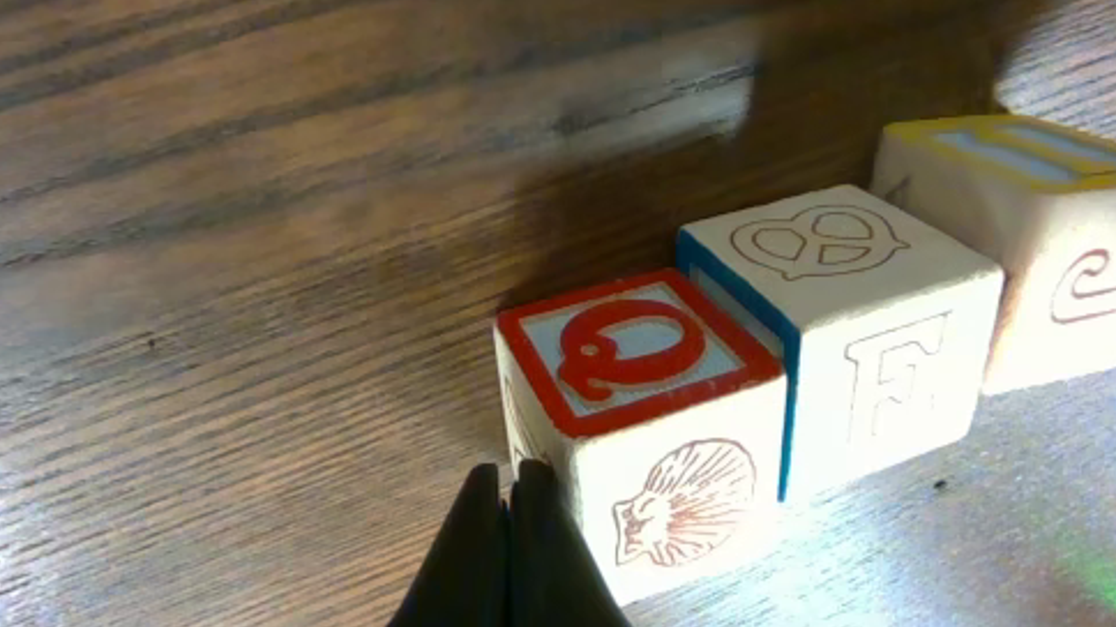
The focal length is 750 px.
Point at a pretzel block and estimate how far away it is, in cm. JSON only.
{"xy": [849, 284], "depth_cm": 9.5}
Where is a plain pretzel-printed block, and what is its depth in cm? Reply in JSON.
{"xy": [644, 386], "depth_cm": 9.1}
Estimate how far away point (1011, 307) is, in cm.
9.9
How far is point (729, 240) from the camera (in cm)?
10.6
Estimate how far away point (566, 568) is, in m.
0.068
